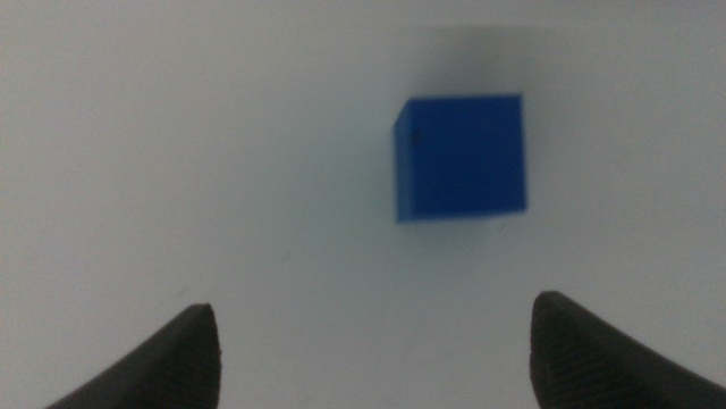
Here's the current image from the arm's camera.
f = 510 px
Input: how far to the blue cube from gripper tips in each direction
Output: right 3.8 cm, then up 0.8 cm, then forward 11.3 cm
